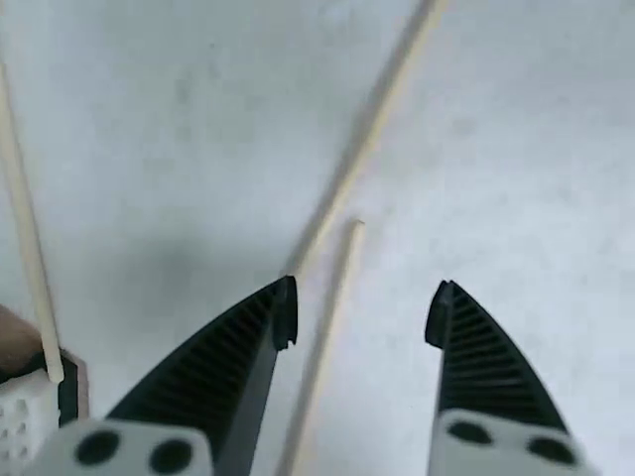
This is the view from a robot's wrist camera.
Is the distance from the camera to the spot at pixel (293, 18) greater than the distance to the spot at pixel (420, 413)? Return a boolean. false
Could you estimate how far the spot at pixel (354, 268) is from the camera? approximately 18.1 cm
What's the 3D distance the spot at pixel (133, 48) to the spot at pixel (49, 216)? approximately 7.6 cm
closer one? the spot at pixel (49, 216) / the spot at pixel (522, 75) the spot at pixel (522, 75)
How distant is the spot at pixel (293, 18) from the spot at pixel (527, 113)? approximately 9.1 cm
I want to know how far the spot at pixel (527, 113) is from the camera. approximately 16.3 cm
